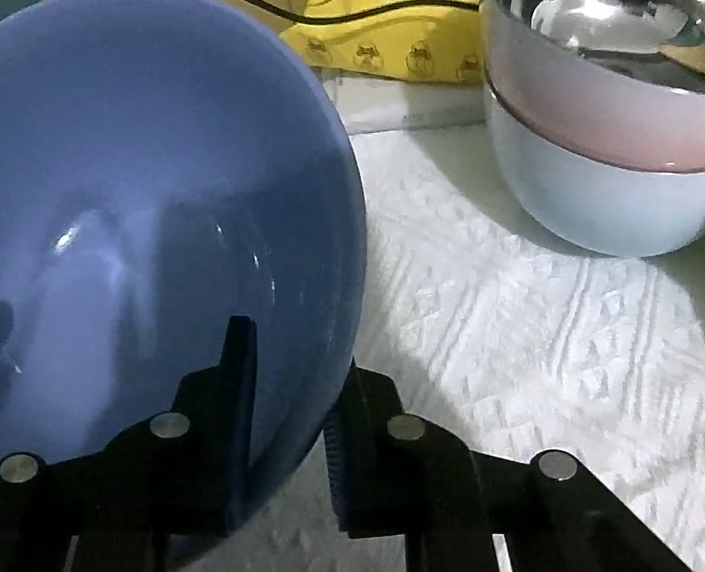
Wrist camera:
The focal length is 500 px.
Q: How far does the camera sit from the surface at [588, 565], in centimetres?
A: About 5.7 cm.
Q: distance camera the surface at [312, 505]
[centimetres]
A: About 15.6 cm.
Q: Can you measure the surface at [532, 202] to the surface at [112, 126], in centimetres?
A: About 15.8 cm.
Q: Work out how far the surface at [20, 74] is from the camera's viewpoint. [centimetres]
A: About 12.8 cm.
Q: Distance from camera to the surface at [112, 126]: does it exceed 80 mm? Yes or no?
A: Yes.
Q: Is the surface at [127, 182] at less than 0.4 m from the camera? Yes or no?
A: Yes.
